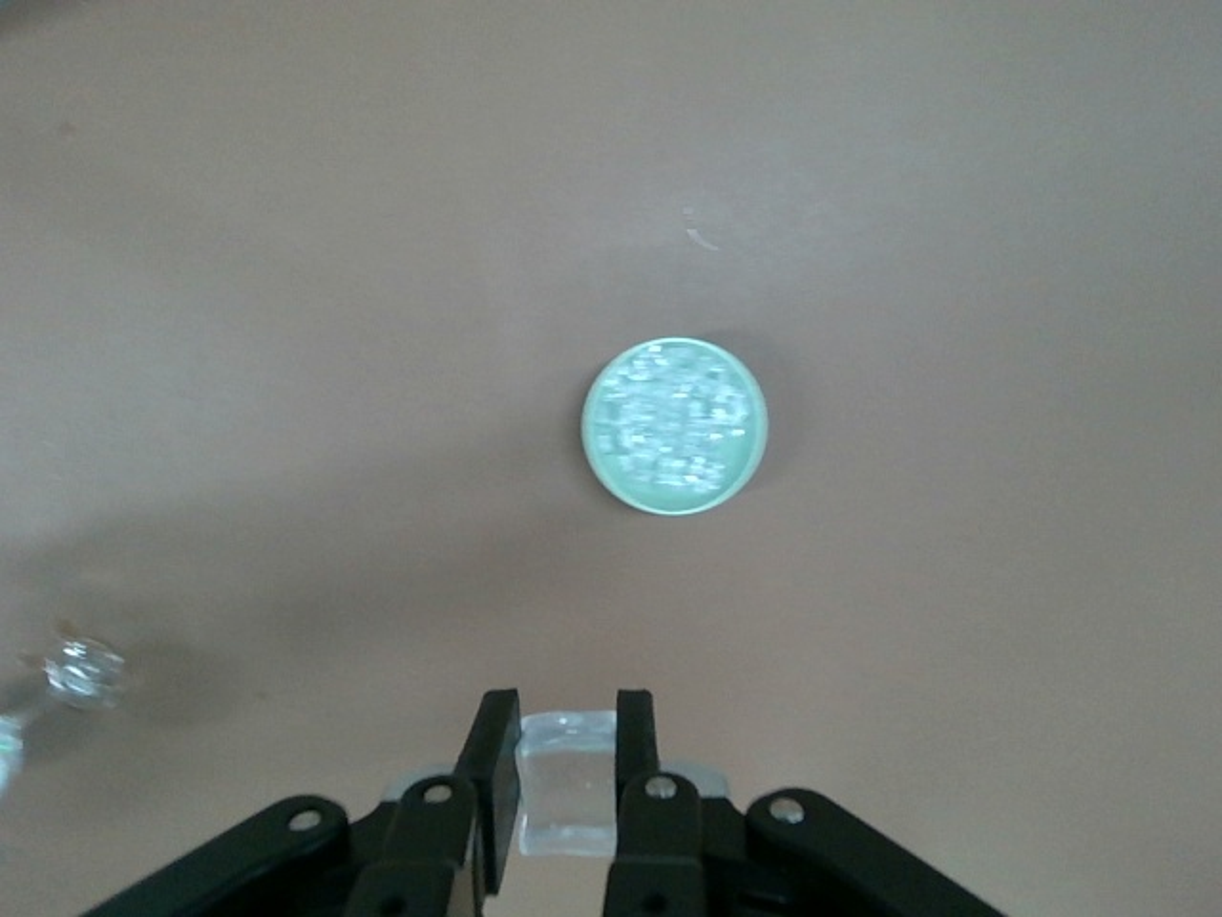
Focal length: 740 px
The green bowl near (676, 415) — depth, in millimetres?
The green bowl near (676, 415) sits about 570 mm away.
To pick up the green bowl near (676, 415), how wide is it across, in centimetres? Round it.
Probably around 14 cm.
